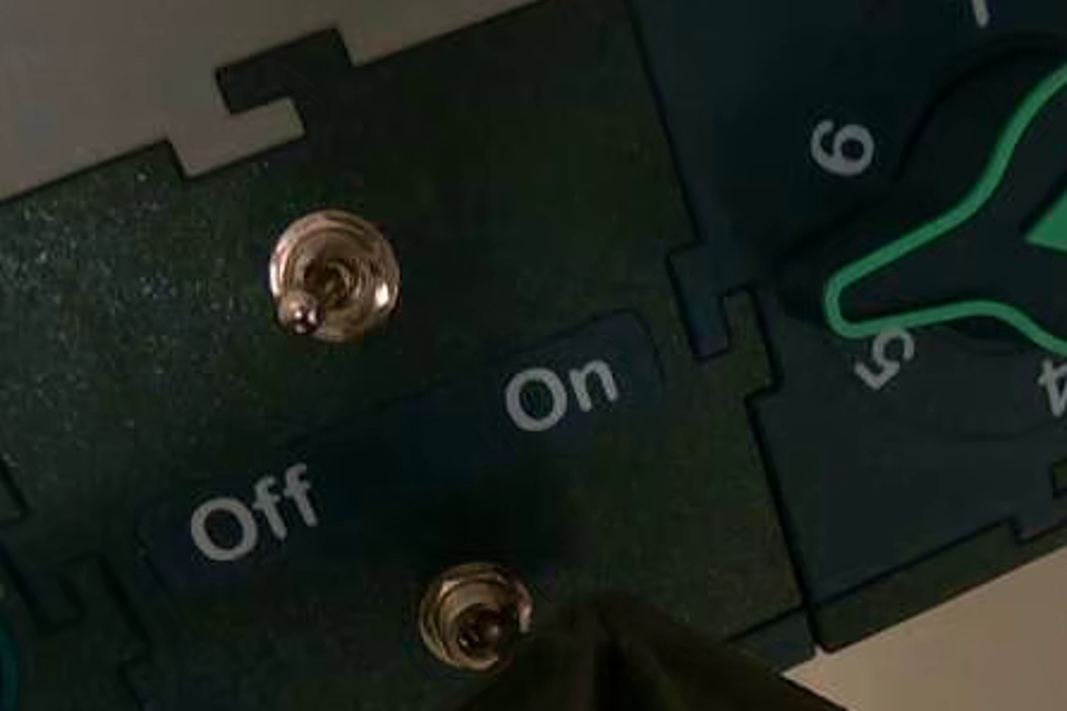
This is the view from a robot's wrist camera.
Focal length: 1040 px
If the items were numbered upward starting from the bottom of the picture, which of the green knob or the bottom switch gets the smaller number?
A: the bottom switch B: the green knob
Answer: A
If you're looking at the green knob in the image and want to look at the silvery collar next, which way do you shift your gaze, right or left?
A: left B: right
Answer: A
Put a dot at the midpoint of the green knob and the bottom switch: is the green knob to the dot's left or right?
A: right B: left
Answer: A
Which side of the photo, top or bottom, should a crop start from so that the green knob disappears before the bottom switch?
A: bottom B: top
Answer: B
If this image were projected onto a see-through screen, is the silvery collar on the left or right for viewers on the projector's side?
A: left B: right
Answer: A
